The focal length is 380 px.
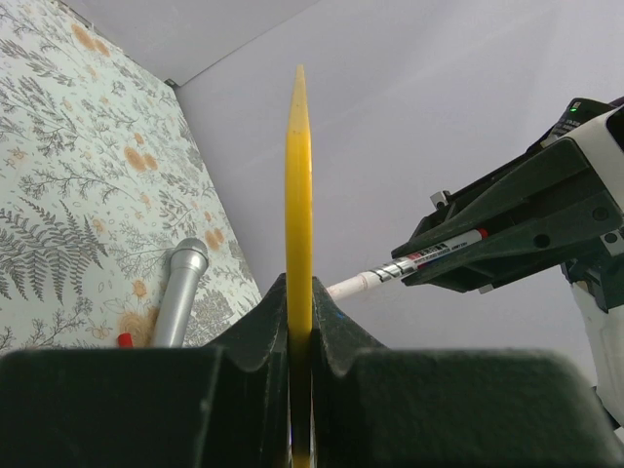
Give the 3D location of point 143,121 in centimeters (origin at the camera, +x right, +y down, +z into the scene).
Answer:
(-26.0, -18.8, 61.7)

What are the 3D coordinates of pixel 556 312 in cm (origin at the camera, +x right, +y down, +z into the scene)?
(44.8, 13.3, 67.2)

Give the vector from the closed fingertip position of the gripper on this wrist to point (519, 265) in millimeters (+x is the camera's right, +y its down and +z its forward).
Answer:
(138, 0, 91)

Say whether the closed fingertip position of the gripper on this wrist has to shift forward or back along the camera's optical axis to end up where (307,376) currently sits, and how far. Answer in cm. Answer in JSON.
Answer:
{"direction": "back", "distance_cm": 10.7}

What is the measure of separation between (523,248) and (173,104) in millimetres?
726

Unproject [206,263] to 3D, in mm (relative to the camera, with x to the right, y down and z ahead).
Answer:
(-129, 34, 502)

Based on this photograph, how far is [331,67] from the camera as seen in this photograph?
0.78 m

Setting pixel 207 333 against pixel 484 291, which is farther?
pixel 207 333

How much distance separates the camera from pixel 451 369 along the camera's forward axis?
1.30 inches

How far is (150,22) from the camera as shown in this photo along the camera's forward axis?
0.68 m

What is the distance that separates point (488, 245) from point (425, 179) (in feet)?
1.79

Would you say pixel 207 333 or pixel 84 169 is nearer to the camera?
pixel 84 169

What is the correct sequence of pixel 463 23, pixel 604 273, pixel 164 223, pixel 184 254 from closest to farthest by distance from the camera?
pixel 604 273 → pixel 184 254 → pixel 164 223 → pixel 463 23

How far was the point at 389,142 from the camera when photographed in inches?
29.50

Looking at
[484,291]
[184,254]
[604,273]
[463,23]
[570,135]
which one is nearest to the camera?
[570,135]

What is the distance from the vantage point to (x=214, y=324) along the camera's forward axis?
535 millimetres

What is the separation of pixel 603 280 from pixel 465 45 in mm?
578

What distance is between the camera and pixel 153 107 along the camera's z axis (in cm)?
67.3

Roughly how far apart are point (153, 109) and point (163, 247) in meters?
0.30

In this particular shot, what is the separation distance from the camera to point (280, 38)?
2.651 feet

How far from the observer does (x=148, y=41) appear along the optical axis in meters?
0.71

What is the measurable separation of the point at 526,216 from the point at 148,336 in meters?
0.36

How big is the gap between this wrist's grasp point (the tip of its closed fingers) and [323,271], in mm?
626

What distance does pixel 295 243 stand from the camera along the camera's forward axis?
3.15 inches

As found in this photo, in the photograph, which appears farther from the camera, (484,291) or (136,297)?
(136,297)

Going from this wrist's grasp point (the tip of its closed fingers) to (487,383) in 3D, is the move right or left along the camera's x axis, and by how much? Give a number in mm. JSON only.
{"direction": "right", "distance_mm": 17}

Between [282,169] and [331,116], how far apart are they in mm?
146
